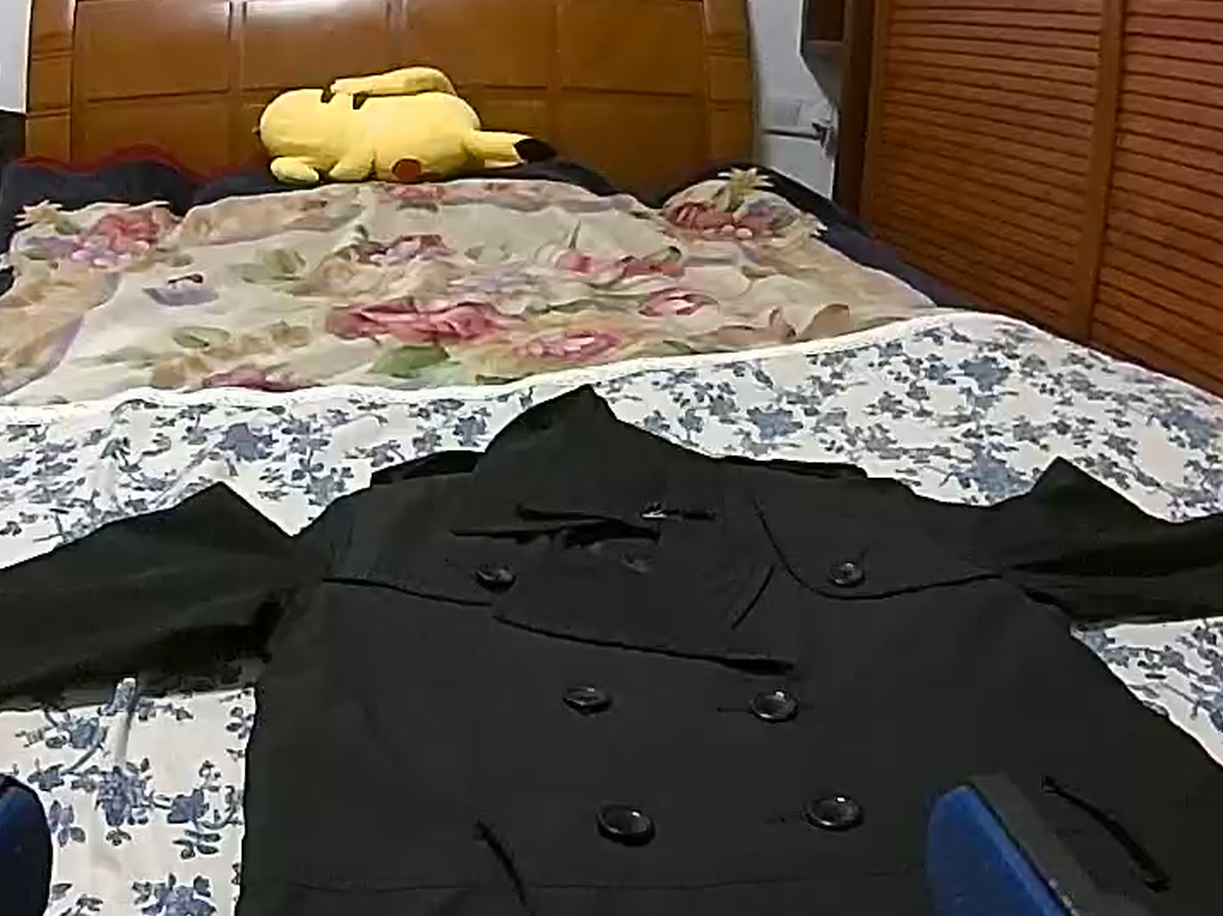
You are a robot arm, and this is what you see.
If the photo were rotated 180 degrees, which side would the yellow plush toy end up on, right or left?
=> right
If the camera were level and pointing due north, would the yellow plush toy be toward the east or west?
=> west
